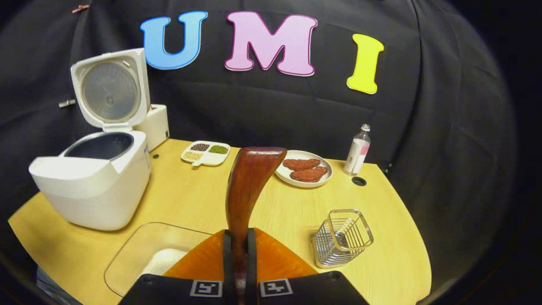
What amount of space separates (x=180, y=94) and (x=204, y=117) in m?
0.159

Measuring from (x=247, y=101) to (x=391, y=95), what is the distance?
0.677 m

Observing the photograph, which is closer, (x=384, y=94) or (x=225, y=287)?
(x=225, y=287)

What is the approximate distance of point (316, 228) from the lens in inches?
15.05

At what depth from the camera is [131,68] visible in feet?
0.994

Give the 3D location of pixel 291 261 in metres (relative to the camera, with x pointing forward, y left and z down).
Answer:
(0.092, -0.015, 0.071)

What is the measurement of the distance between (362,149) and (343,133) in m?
0.263

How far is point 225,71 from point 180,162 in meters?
0.444

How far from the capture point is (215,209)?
0.407 m

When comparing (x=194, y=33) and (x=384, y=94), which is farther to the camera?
(x=384, y=94)

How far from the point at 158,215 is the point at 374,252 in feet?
1.618

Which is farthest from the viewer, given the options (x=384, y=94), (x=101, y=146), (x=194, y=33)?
(x=384, y=94)

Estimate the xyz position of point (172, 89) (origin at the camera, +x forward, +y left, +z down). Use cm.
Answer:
(69.5, 42.5, -31.9)

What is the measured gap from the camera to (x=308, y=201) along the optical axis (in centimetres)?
47.2

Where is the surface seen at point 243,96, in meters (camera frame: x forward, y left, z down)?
(0.728, 0.105, -0.261)

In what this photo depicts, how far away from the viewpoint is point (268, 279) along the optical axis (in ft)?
0.240

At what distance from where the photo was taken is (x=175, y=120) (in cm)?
77.0

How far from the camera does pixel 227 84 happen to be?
2.302 ft

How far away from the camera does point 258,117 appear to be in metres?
0.771

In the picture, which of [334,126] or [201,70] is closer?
[201,70]

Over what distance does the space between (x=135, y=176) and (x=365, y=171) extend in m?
0.710

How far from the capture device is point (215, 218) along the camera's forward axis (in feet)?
1.240

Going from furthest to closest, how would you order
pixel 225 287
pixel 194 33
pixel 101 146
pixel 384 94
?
1. pixel 384 94
2. pixel 194 33
3. pixel 101 146
4. pixel 225 287
